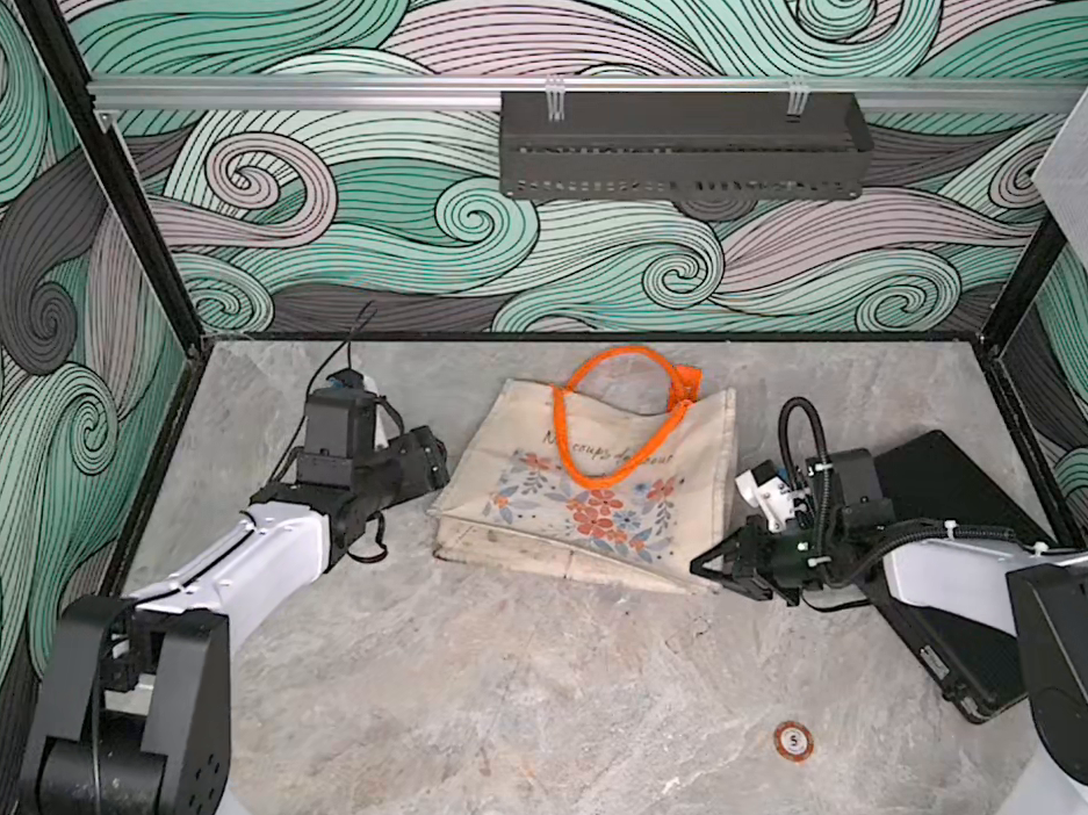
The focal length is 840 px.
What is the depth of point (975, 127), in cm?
102.7
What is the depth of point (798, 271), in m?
1.21
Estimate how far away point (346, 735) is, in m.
0.88
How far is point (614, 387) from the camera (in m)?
1.19
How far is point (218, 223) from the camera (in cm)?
114.5
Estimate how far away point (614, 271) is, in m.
1.21
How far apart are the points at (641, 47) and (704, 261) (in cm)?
33.3
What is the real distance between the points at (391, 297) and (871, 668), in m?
0.80
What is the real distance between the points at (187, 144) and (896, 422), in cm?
98.6
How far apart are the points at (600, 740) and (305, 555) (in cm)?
40.1
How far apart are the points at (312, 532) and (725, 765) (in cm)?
49.1
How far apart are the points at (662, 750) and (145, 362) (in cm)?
84.3
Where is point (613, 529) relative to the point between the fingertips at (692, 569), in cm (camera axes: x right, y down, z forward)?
-8.4, -3.6, 4.9
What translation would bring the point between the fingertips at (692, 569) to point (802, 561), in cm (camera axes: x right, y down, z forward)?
9.1, -2.9, -10.7
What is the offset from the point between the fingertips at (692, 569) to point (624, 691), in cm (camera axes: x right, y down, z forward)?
-7.8, 12.5, -2.9
